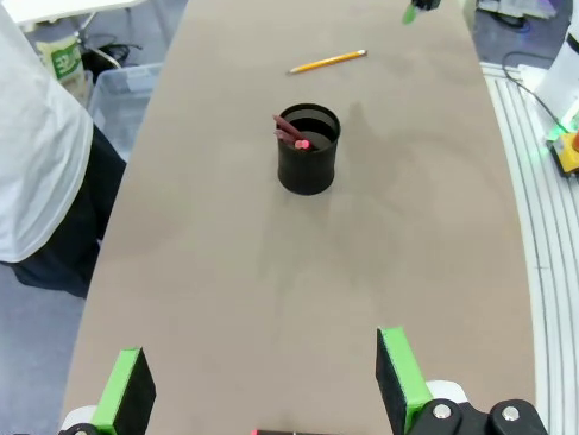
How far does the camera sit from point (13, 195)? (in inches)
23.6
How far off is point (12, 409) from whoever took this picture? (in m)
1.266
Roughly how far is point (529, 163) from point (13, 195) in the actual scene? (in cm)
96.7
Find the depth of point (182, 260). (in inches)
21.9
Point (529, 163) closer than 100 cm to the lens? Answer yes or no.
Yes
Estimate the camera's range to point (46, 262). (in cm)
74.9
